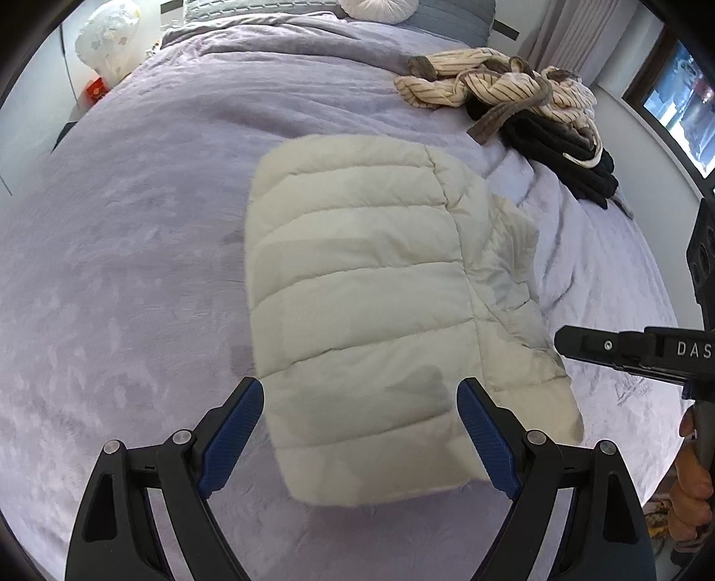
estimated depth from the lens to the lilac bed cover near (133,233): 236 mm.
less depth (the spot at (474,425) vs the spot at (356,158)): The spot at (474,425).
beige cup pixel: No beige cup visible.
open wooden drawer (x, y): No open wooden drawer visible.
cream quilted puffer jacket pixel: (367,286)
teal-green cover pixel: Not in this picture.
